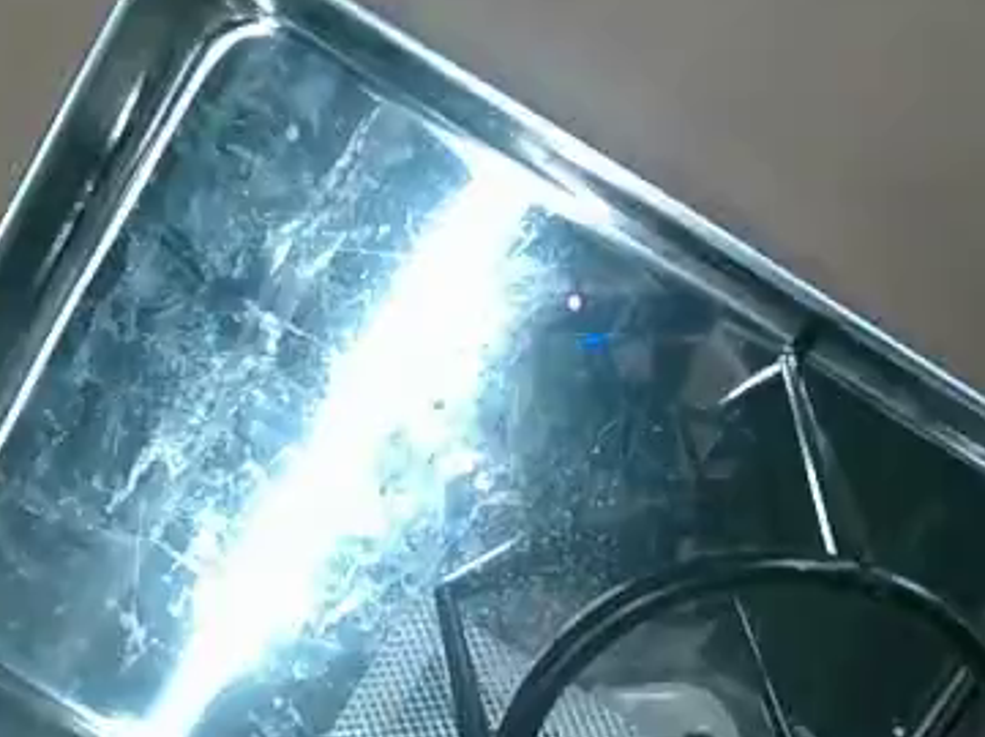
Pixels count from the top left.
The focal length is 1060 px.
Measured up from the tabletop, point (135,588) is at 0 millimetres.
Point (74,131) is 16 millimetres above the tabletop.
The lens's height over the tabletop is 263 millimetres.
